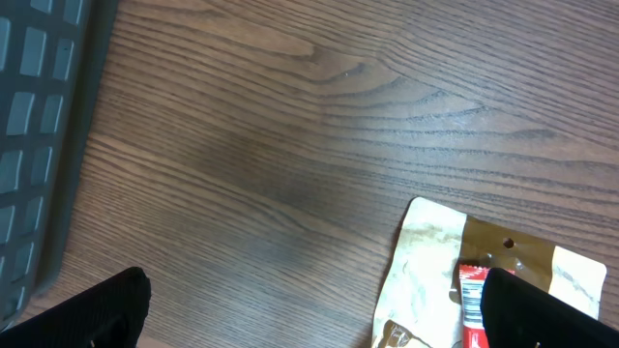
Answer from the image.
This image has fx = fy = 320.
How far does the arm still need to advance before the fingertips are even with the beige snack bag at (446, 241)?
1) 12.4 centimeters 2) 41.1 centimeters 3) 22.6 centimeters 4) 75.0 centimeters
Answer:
1) 12.4 centimeters
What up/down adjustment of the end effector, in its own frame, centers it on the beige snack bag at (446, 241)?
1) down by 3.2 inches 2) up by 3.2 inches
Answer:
1) down by 3.2 inches
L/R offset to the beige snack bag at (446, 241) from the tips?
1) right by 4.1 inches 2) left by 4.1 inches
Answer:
1) right by 4.1 inches
